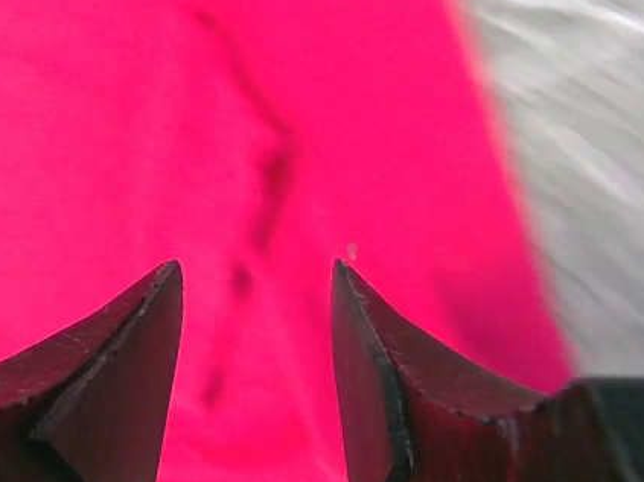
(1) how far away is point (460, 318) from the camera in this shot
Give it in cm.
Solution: 24 cm
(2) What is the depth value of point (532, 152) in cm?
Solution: 22 cm
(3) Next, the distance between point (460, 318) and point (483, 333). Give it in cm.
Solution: 1 cm
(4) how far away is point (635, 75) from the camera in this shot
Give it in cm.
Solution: 21 cm
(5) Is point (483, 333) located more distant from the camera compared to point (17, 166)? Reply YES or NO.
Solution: NO
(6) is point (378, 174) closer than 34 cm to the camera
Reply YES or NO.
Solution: YES
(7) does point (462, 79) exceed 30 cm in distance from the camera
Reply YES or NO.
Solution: NO
